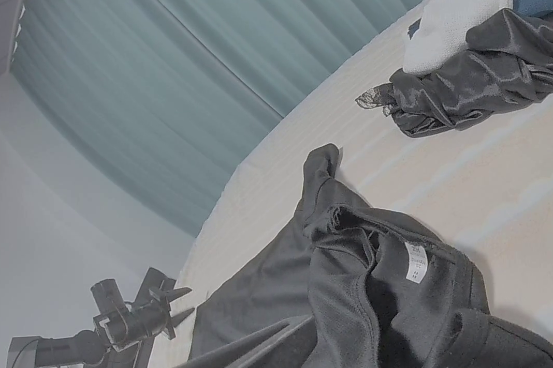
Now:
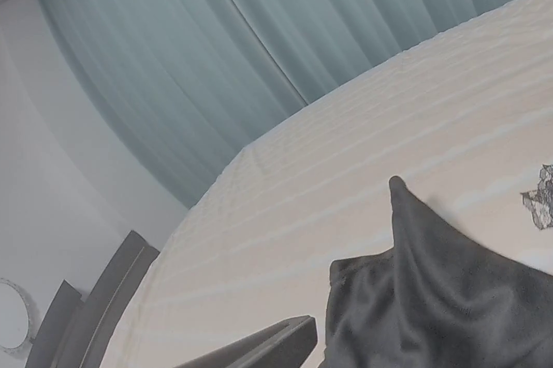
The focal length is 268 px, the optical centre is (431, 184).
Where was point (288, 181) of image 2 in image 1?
[279, 162]
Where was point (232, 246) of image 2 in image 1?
[249, 210]
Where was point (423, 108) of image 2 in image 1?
[356, 92]
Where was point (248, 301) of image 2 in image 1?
[265, 220]
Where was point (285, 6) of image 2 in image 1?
[247, 40]
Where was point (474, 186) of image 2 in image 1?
[370, 118]
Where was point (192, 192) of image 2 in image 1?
[195, 220]
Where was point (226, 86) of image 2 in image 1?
[210, 118]
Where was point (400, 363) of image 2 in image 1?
[330, 180]
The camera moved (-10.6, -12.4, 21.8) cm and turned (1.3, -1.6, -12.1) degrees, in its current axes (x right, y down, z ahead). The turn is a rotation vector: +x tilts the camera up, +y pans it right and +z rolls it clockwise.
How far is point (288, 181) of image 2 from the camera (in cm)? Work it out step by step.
Same point in image 1: (279, 162)
Lens distortion: too large to triangulate
Depth by eye ~ 48.3 cm
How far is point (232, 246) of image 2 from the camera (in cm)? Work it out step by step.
Same point in image 1: (249, 210)
Lens distortion: too large to triangulate
Depth by eye ~ 39.6 cm
